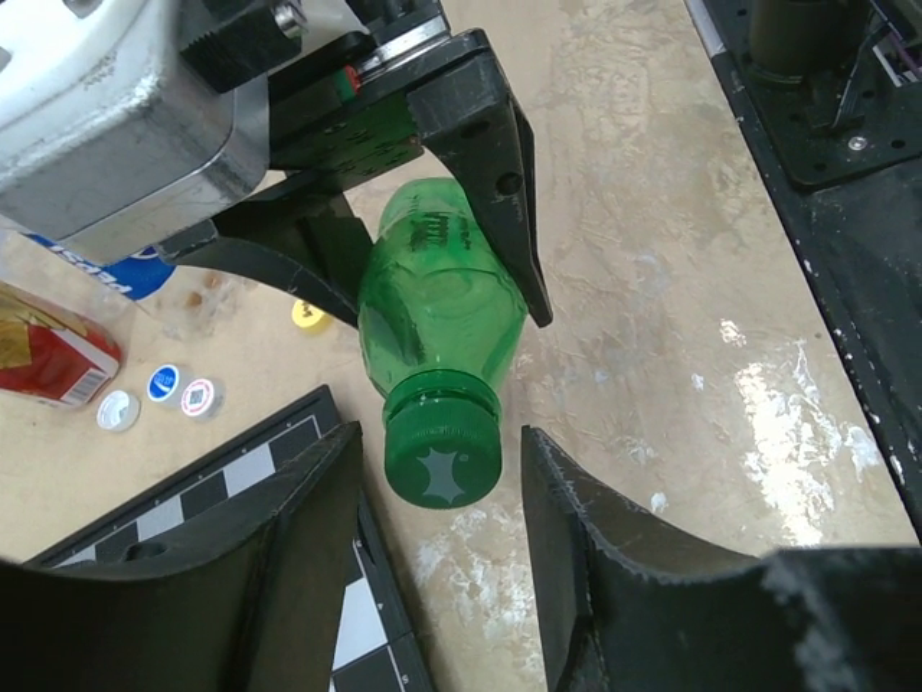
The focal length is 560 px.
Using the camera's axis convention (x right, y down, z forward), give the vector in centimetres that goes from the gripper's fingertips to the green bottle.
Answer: (-0.1, -3.8, 1.9)
